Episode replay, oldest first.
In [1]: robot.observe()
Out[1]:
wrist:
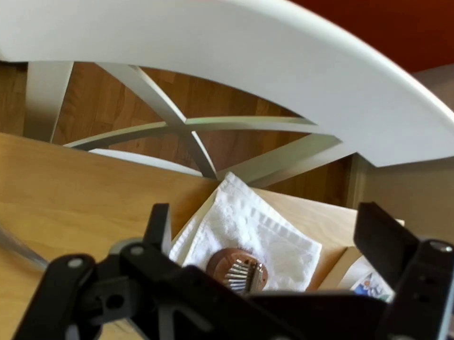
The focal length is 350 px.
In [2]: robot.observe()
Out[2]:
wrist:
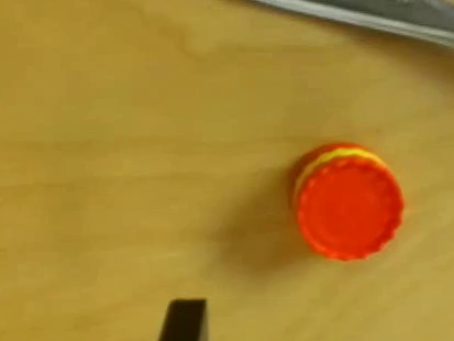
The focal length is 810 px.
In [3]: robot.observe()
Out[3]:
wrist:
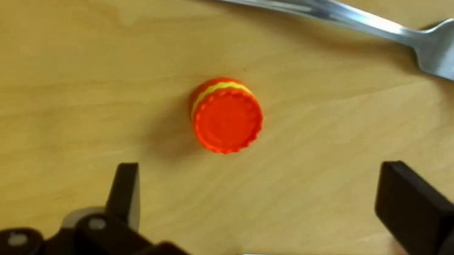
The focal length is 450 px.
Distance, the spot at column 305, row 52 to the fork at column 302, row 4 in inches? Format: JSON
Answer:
{"answer_in": 1.0}
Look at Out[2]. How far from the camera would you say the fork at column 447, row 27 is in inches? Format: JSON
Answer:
{"answer_in": 8.9}
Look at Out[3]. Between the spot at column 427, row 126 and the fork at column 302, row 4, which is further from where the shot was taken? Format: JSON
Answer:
{"answer": "spot at column 427, row 126"}
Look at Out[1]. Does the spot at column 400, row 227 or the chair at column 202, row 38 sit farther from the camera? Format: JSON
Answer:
{"answer": "chair at column 202, row 38"}
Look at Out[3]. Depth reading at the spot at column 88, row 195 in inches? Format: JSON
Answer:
{"answer_in": 8.7}
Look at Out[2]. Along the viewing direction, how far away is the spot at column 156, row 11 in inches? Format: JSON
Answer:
{"answer_in": 8.9}
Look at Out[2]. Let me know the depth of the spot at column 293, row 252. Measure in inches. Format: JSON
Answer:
{"answer_in": 9.9}
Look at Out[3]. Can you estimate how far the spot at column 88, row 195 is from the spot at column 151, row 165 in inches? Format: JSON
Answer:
{"answer_in": 1.4}
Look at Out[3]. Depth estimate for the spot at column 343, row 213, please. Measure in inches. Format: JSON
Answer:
{"answer_in": 10.3}
